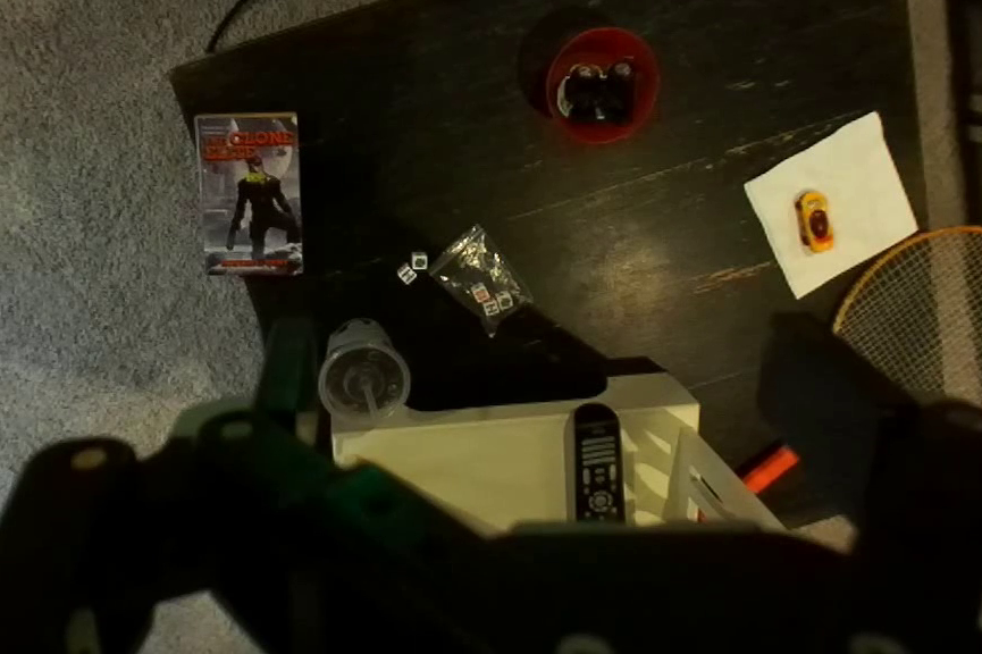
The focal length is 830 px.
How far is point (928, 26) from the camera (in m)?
1.240
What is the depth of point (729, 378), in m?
1.024
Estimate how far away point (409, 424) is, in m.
0.922
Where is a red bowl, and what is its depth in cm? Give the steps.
Pixel: (603, 44)
Opposite edges: (563, 46), (644, 122)
Apparent size = sqrt((644 - 563)^2 + (122 - 46)^2) = 111 px
True size ≈ 11.6 cm
Distance from the camera = focal length * true size / apparent size = 830 * 11.6 / 111 = 86.7 cm
